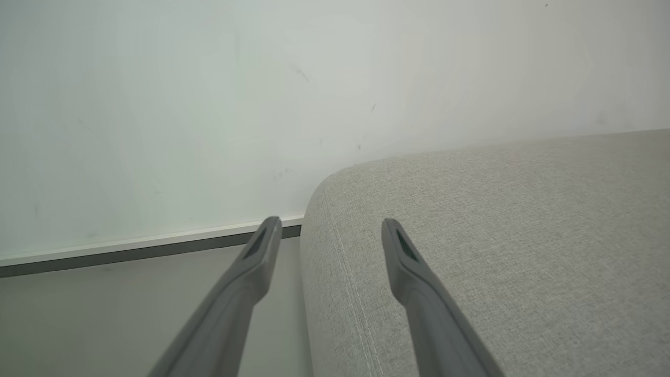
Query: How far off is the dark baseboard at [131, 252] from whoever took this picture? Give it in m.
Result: About 0.658 meters.
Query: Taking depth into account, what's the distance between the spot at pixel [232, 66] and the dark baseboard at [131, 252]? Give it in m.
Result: About 0.548 meters.
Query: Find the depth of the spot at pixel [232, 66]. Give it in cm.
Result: About 46.8 centimeters.
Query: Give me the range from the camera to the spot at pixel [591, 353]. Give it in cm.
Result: About 13.9 centimeters.
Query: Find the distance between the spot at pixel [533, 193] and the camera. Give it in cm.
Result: About 25.4 centimeters.
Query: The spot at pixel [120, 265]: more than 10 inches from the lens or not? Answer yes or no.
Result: Yes.
